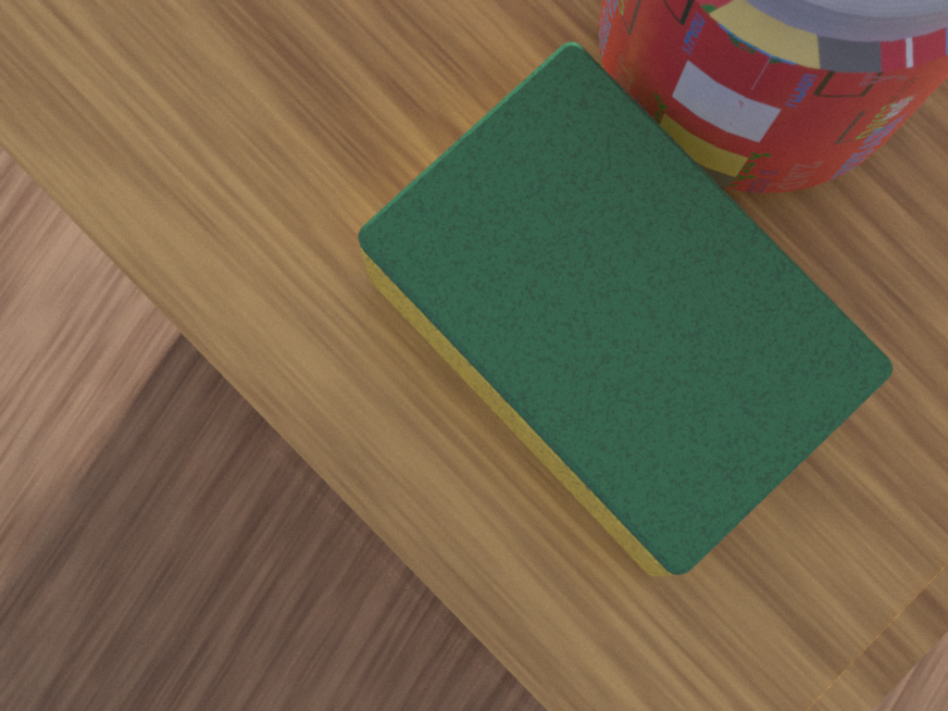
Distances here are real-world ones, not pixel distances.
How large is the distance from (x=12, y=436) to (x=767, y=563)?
64.6cm

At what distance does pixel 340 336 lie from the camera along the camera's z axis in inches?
13.42

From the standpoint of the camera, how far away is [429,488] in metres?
0.336

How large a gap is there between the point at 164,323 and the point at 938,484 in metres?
0.633

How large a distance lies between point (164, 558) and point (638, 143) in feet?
2.075

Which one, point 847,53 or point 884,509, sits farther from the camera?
point 884,509

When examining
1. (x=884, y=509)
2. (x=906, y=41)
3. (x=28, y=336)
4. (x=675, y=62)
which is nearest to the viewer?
(x=906, y=41)

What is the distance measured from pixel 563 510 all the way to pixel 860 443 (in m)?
0.065

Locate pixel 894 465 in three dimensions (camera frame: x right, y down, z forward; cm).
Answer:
(8.9, 2.3, 33.8)

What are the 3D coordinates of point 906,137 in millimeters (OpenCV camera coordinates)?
(95, -48, 349)

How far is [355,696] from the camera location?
0.877 metres

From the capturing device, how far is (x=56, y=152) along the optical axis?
34.6cm

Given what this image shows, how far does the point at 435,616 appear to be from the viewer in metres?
0.884

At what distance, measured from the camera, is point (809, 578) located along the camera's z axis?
1.097 feet

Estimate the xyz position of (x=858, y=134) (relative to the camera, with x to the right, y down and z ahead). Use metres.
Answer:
(0.073, -0.042, 0.302)

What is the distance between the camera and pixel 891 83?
27.0 cm

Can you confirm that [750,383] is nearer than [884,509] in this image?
Yes

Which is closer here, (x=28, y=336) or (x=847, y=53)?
(x=847, y=53)

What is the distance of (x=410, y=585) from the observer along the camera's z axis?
88.6cm

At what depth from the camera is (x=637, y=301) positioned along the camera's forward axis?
0.304 m

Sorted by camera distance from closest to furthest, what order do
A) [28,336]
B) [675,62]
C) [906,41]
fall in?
[906,41] → [675,62] → [28,336]

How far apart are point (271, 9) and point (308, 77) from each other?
0.018m

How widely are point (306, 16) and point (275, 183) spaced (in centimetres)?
3.8
